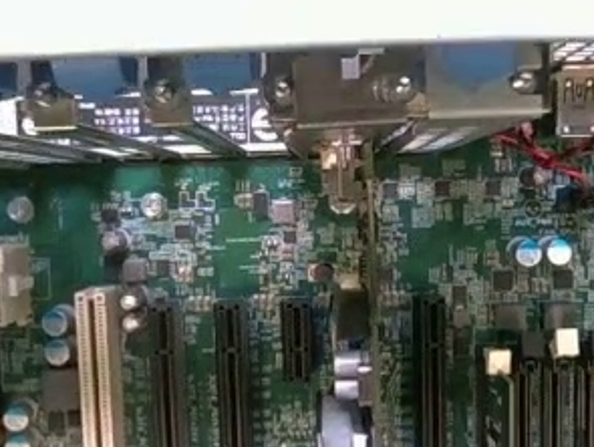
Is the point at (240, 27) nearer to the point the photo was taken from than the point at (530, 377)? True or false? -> true
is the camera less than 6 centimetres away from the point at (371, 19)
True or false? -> false
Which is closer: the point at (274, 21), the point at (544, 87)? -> point at (274, 21)
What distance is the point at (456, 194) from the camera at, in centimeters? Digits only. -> 24.4
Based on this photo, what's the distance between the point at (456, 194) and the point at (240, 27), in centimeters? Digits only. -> 16.1
